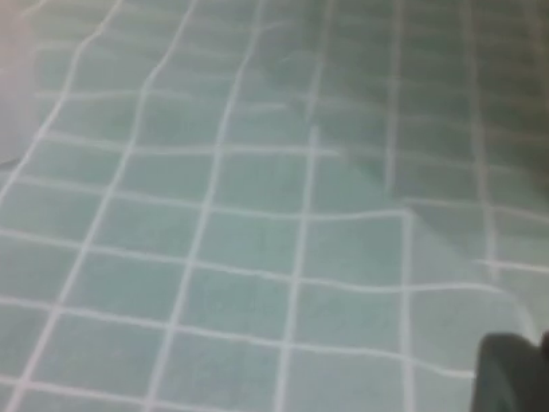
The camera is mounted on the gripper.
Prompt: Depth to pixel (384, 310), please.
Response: Close to 338 millimeters.

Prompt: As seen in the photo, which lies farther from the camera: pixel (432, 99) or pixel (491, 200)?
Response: Pixel (432, 99) is the farther one.

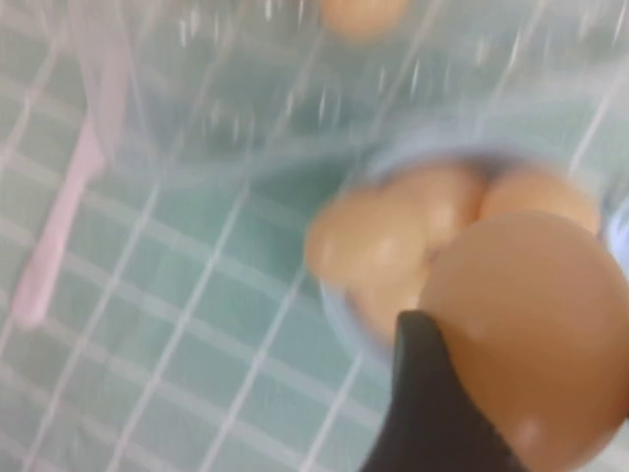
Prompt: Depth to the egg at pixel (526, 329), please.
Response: Close to 106 millimeters.

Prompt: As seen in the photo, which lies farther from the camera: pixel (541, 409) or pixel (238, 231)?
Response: Pixel (238, 231) is the farther one.

